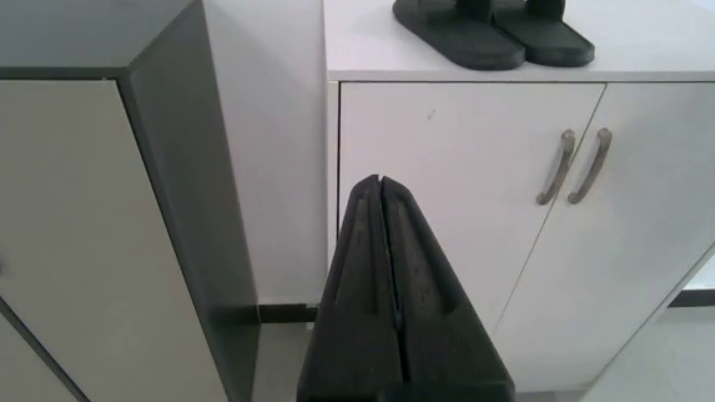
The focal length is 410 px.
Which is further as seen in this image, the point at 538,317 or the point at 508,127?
the point at 538,317

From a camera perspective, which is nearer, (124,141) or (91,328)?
(124,141)

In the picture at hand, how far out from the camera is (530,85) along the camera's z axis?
0.326 metres

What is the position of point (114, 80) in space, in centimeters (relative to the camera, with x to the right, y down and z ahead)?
(-17.1, -8.5, 28.2)

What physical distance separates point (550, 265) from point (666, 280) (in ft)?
0.597

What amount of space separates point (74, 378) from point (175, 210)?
1.360 ft

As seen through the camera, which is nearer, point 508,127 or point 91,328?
point 508,127

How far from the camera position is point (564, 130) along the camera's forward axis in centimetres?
35.7

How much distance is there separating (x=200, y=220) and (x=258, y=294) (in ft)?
1.439

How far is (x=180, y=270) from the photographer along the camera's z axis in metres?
0.423

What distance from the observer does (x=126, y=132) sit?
0.309 metres

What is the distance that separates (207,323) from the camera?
19.60 inches

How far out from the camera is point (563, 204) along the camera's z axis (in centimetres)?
42.1

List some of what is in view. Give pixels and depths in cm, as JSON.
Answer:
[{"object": "dark baseboard", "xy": [283, 312], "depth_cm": 87.5}, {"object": "light floor", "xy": [276, 371], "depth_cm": 81.1}]

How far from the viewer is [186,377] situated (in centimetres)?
61.0

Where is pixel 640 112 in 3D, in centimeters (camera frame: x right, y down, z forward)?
(24.2, -7.5, 35.2)

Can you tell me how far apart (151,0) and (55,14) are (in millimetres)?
86

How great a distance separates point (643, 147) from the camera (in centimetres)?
37.8
